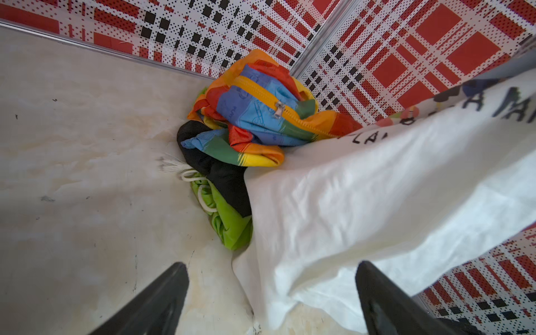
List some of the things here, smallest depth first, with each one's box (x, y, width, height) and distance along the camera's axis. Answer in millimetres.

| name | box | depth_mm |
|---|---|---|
| green drawstring bag | [190, 178, 63, 72] | 293 |
| black cloth | [177, 121, 75, 96] | 300 |

